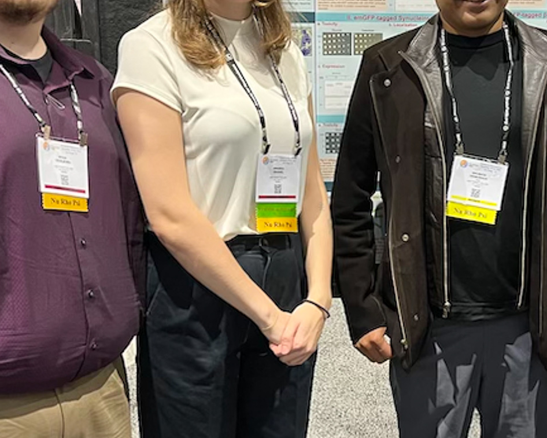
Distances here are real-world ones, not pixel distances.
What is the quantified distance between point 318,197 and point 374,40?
0.70 metres

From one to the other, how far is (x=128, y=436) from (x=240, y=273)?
0.40m

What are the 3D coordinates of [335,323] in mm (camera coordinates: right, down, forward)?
(364, 598, 4355)

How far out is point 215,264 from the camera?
4.82ft

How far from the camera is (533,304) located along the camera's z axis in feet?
5.14

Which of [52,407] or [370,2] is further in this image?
[370,2]

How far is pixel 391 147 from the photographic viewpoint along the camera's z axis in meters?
1.61

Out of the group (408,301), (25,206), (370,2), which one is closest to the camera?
(25,206)

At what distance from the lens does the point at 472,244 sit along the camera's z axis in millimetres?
1586

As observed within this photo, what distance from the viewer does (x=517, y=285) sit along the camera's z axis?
1.59m

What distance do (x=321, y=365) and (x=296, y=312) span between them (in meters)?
2.29

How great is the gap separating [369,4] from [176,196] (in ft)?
3.25

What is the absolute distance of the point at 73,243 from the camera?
1.39 m

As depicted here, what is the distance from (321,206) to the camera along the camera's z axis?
1.68 meters

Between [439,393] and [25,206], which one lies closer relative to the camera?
[25,206]

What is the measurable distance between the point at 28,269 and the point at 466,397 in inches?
37.4

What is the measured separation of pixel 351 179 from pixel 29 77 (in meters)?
0.68

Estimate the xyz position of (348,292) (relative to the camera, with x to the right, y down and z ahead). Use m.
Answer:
(0.17, 0.16, 1.70)

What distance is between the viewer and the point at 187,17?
59.6 inches

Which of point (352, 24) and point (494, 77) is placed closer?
point (494, 77)

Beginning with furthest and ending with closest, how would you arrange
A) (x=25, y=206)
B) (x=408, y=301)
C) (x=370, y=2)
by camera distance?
1. (x=370, y=2)
2. (x=408, y=301)
3. (x=25, y=206)

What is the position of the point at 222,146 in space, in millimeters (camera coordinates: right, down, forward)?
(-93, -141, 1497)

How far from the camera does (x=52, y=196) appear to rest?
136cm
